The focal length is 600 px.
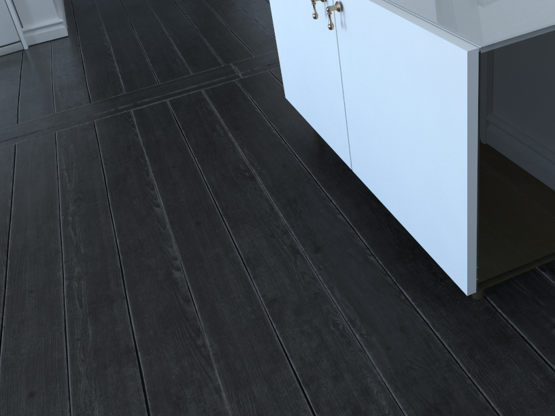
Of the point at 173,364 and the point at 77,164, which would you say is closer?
the point at 173,364

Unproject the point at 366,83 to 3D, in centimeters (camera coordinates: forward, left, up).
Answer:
(153, -23, 32)

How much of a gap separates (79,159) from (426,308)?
1548 mm

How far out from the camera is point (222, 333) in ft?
5.27

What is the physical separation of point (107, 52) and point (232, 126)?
1.37 m

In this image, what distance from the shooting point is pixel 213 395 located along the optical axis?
1.46 meters

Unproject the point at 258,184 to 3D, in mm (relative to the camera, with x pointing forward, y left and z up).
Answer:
(2112, 68, 83)

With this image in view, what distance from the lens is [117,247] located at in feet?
6.46

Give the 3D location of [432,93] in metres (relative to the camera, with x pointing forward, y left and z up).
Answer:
(1.22, -0.32, 0.24)

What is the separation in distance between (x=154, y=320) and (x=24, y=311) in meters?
0.41

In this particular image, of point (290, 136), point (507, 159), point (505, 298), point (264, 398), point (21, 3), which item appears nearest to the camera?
point (264, 398)

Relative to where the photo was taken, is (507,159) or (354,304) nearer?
(354,304)

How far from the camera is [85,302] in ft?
5.83

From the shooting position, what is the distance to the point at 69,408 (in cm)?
150

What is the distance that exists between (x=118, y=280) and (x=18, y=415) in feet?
1.46

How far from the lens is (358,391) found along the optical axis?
55.5 inches

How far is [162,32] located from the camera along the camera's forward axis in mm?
3570

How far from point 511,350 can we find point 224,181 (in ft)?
3.65

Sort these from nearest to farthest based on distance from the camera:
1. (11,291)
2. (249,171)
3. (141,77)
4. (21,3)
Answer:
(11,291)
(249,171)
(141,77)
(21,3)

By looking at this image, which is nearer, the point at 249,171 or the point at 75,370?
the point at 75,370

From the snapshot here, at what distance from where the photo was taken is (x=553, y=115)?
8.67m

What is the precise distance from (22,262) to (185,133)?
828mm

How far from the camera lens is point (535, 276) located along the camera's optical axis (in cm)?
159
